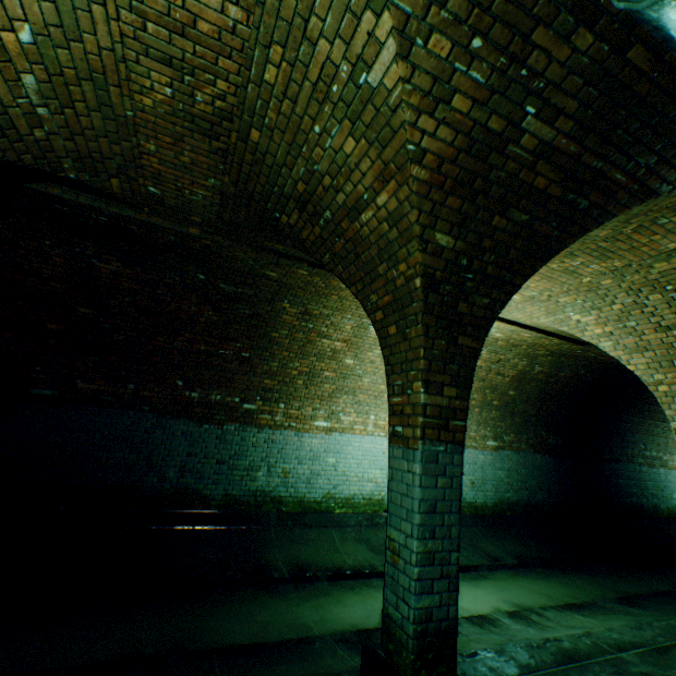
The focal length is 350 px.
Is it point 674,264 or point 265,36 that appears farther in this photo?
point 674,264

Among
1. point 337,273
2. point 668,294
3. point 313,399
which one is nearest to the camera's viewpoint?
point 337,273

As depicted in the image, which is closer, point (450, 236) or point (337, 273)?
point (450, 236)

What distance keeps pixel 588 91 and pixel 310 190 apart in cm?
220

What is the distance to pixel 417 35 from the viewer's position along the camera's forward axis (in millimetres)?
2013

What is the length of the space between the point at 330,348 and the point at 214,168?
4.53m

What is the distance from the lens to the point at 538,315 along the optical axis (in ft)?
20.2

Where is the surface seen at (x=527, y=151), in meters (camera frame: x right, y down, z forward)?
(1.39, -1.37, 2.55)

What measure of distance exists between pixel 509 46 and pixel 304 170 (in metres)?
1.75

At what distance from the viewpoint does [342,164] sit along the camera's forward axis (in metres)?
2.89

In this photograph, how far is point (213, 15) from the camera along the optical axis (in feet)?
7.44

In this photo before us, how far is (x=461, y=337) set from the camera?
3.06 meters

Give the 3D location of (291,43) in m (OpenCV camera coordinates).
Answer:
(-0.31, -1.95, 2.32)

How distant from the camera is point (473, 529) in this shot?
8430 millimetres

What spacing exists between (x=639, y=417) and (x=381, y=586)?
1141 centimetres

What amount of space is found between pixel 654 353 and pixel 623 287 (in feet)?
4.15

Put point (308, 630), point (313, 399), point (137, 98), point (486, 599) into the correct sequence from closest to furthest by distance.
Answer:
point (137, 98) < point (308, 630) < point (486, 599) < point (313, 399)

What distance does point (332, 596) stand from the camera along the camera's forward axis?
17.0 ft

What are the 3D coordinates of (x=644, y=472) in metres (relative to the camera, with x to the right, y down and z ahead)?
(10.64, 4.67, 11.98)

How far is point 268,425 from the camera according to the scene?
285 inches

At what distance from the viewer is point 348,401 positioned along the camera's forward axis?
315 inches

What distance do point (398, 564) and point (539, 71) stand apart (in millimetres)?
3623

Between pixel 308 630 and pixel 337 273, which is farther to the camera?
pixel 308 630
